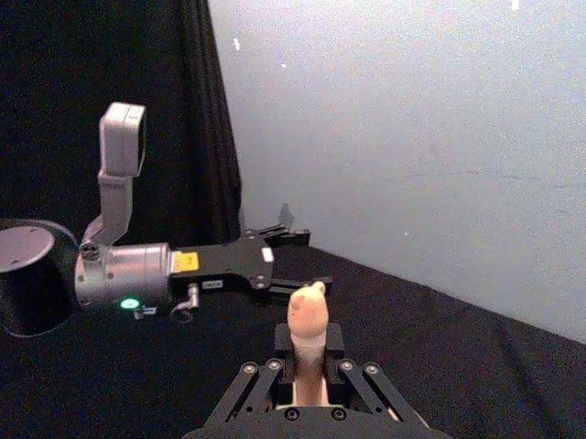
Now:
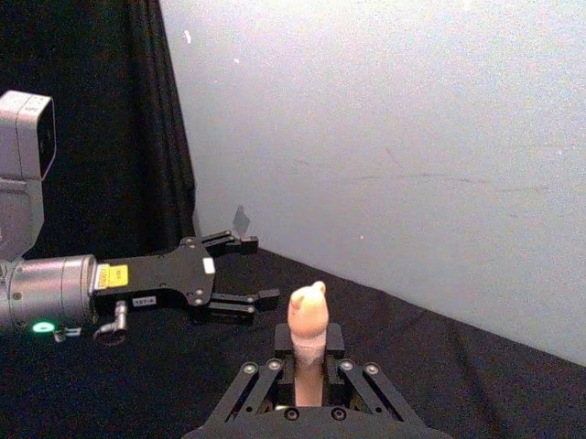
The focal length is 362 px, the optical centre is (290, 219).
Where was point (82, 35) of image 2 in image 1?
[141, 46]
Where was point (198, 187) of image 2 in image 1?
[244, 185]
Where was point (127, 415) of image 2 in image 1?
[192, 388]
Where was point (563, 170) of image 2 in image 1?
out of view
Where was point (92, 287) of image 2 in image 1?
[169, 271]
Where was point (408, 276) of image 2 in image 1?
[453, 272]
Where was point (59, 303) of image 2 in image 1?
[144, 283]
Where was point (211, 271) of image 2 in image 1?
[270, 259]
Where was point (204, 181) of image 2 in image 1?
[250, 180]
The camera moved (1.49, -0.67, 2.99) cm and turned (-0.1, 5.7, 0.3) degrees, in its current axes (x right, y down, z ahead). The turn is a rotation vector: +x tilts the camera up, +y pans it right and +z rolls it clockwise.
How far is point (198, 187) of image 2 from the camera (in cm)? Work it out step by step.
Match in image 1: (244, 185)
Lens distortion: small
Without the rotation = (244, 185) rotated by (0.1, -5.7, -0.3) degrees = (207, 184)
Shift in x = 207 - 198 = 9 px, too small to triangulate
Depth by eye ≈ 92.1 cm
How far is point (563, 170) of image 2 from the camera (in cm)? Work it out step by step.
Match in image 1: out of view, so can't triangulate
Depth by eye ≈ 33.9 cm
